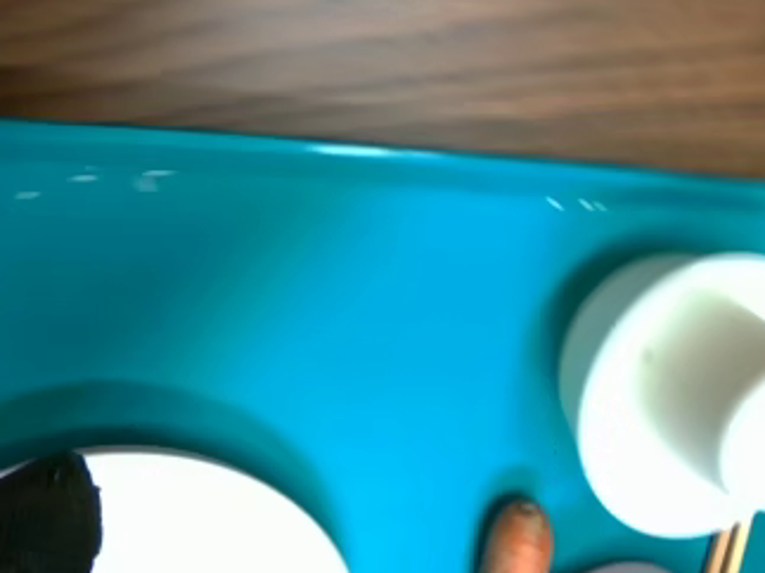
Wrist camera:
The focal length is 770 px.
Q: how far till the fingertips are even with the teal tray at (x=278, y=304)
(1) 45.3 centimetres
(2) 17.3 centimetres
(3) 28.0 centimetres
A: (2)
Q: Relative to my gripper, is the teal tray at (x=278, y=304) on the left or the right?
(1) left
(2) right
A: (1)
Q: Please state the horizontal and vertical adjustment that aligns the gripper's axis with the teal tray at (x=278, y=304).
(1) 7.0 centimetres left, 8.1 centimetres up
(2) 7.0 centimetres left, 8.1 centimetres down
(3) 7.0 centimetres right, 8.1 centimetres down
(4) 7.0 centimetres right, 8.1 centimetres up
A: (2)
